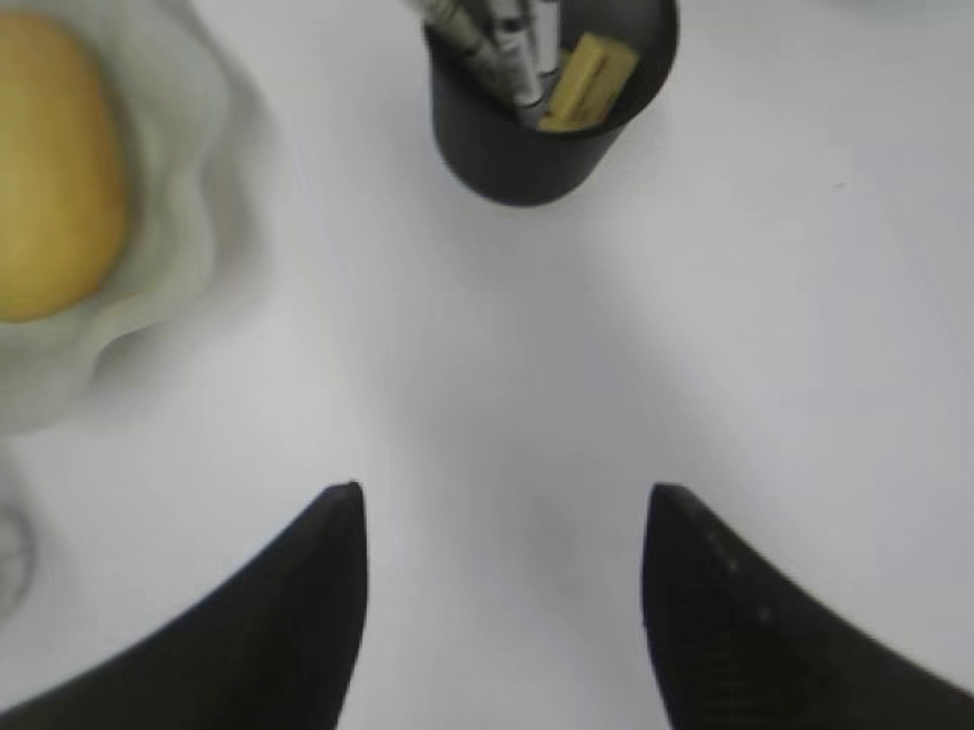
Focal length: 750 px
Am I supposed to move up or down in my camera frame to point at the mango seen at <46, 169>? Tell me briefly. Up in the wrist-cam view.
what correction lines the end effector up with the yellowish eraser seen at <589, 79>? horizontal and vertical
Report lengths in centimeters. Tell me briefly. 3.4 cm to the right and 6.3 cm up.
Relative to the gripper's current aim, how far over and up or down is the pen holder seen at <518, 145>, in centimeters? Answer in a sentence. Move 0.7 cm to the right and 4.3 cm up.
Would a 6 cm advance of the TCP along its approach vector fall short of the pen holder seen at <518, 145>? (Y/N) Y
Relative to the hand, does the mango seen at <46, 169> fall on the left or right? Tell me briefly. Left, I think.
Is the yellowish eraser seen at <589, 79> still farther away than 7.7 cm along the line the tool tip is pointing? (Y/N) Y
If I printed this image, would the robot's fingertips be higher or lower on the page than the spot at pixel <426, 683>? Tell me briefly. The robot's fingertips are higher in the image.
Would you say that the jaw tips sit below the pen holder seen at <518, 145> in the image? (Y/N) Y.
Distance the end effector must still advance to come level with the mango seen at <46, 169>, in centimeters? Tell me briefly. 17.5 cm ahead.
